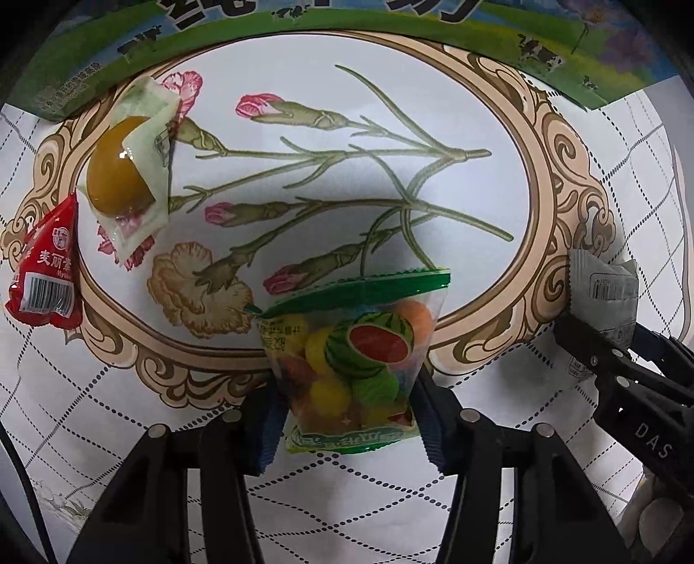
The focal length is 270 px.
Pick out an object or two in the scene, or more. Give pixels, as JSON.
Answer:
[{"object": "red triangular packet", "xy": [45, 277]}, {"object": "yellow-brown round sweet", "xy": [129, 173]}]

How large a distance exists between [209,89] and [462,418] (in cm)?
14.8

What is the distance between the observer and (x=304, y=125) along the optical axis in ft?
0.251

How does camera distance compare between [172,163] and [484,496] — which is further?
[172,163]

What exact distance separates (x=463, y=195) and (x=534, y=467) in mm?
97

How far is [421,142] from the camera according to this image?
85 millimetres

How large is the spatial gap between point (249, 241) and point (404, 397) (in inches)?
3.10

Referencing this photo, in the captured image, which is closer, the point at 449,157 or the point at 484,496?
the point at 484,496

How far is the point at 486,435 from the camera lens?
2.43 inches

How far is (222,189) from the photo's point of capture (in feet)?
0.266

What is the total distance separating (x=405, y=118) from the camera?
0.081 metres

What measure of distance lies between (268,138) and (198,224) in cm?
4.1

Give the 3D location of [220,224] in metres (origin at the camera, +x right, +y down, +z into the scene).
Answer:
(-0.050, -0.027, 0.088)

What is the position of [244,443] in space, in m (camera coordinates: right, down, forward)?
(-0.033, 0.044, 0.066)

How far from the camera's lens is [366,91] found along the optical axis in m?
0.076

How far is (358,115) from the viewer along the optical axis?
0.079 m

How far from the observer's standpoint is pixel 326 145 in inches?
3.16
